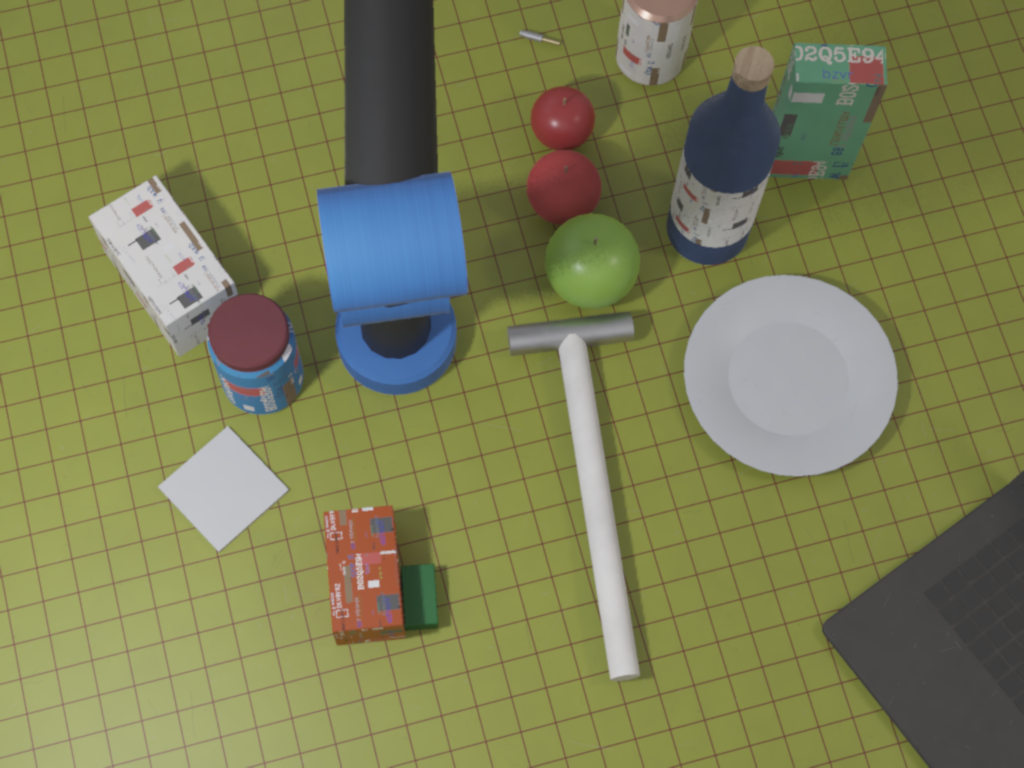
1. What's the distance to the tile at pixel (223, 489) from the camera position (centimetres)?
160
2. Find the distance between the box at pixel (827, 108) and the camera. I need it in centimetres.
159
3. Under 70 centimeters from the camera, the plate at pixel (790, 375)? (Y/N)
N
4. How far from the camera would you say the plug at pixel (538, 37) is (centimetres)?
176
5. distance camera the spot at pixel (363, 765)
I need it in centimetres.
153
